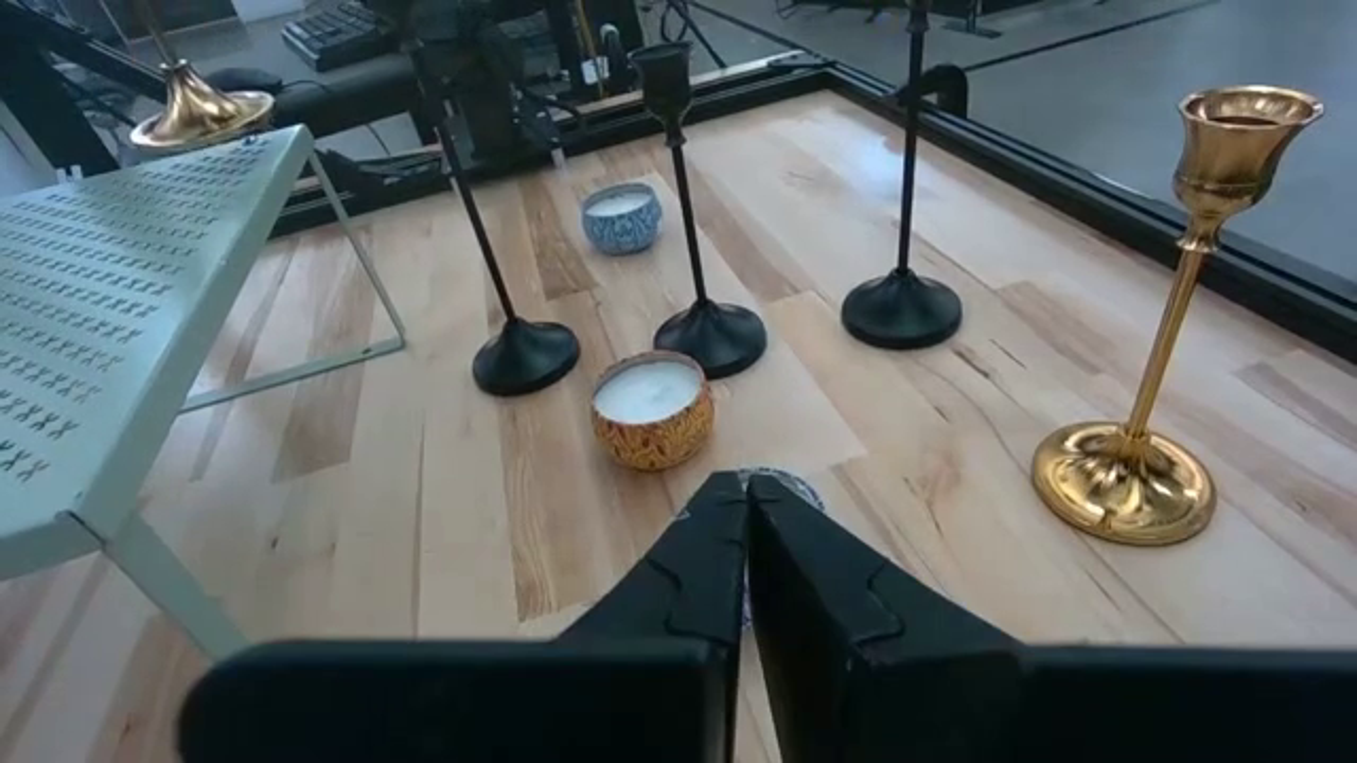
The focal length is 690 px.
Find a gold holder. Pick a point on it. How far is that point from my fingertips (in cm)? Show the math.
Where the fingertips would meet: pixel (747, 501), depth ~ 10.9 cm
Gold holder: pixel (1124, 484), depth ~ 27.1 cm
Forward = object depth - fingertip depth = 27.1 - 10.9 = 16.2 cm
Right of the fingertips ~ 16.7 cm
Down from the fingertips ~ 2.1 cm
Straight-line distance = sqrt(forward**2 + right**2 + down**2) = sqrt(16.2**2 + 16.7**2 + 2.1**2) = 23.4 cm
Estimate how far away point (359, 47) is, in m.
1.007
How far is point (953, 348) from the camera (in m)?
0.375
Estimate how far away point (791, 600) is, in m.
0.075
